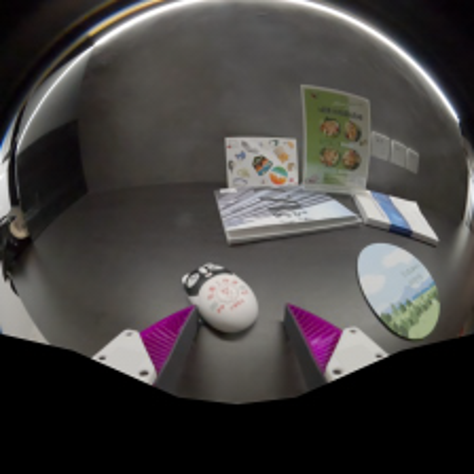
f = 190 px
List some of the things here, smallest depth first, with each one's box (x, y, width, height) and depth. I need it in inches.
white computer mouse: [182, 262, 76, 70], 6.9 in
white book: [216, 186, 146, 59], 14.5 in
white book: [224, 138, 74, 50], 19.5 in

